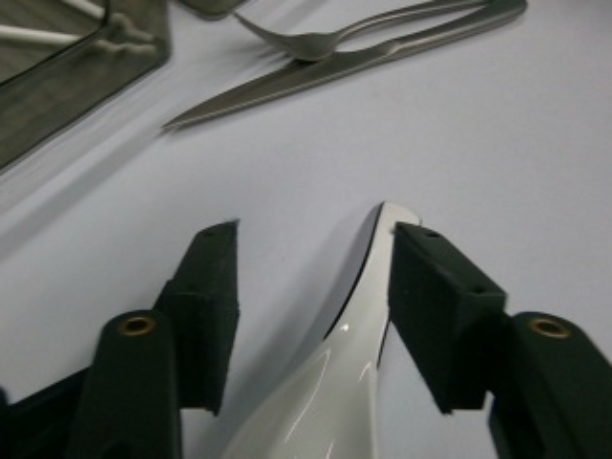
Measured point to point, the white spoon seen at [333, 381] and the spot at pixel [280, 220] are 63 millimeters apart.
Looking through the camera, the white spoon seen at [333, 381] is about 134 millimeters away.
Of the spot at pixel [331, 39] and the spot at pixel [226, 402], the lower depth value goes to the spot at pixel [226, 402].
From the camera's viewpoint, the closer of the spot at pixel [347, 184] and the spot at pixel [37, 316] is the spot at pixel [37, 316].
From where the picture was taken, the spot at pixel [366, 232] is about 168 millimeters away.
